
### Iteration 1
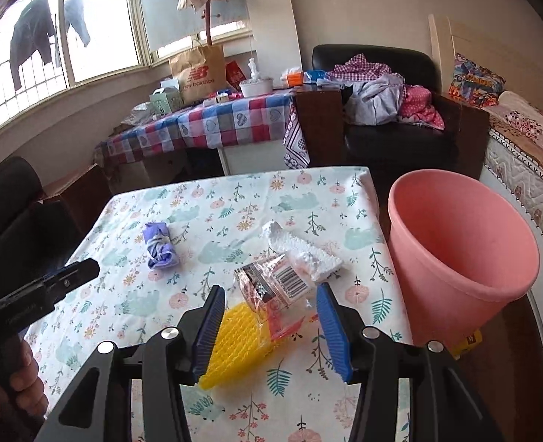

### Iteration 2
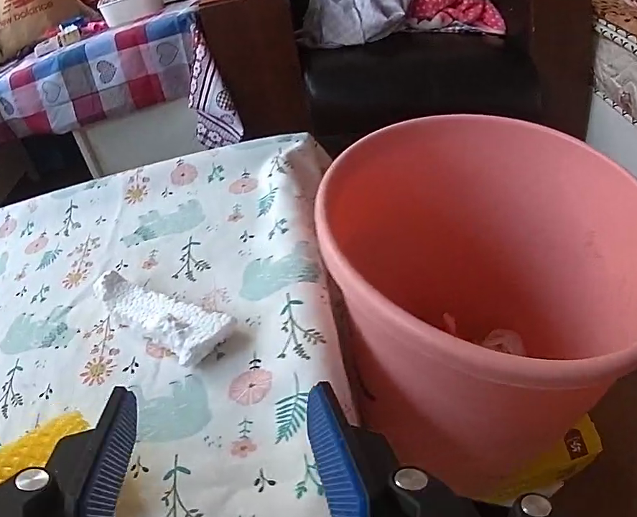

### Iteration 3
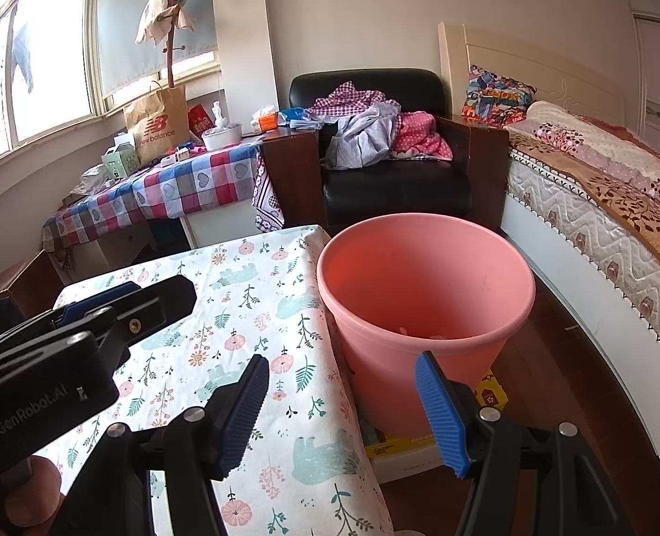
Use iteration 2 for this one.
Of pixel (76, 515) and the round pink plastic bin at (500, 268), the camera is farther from the round pink plastic bin at (500, 268).
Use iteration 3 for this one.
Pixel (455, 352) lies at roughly 7.4 inches from the camera.
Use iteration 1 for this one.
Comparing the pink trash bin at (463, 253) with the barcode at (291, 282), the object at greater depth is the pink trash bin.
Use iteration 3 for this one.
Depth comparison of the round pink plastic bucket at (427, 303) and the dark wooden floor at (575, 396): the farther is the dark wooden floor.
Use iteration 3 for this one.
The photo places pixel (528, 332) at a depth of 29.8 inches.
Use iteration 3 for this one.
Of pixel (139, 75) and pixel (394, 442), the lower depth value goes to pixel (394, 442).
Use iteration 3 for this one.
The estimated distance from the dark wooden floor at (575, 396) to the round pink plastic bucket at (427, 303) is 25.5 inches.
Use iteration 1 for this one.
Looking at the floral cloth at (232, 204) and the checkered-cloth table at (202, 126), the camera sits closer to the floral cloth.
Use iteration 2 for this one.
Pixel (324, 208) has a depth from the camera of 9.2 inches.
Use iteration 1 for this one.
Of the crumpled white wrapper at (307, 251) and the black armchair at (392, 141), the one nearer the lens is the crumpled white wrapper.
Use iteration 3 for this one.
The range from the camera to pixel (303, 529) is 4.8 inches.
